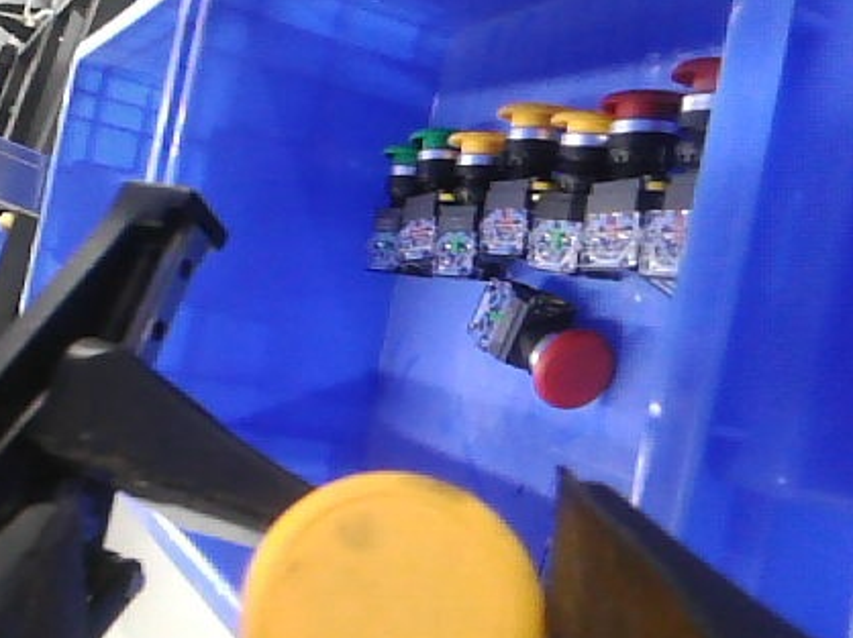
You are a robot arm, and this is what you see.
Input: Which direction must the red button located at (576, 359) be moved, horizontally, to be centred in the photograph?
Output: left
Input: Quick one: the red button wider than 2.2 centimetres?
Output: yes
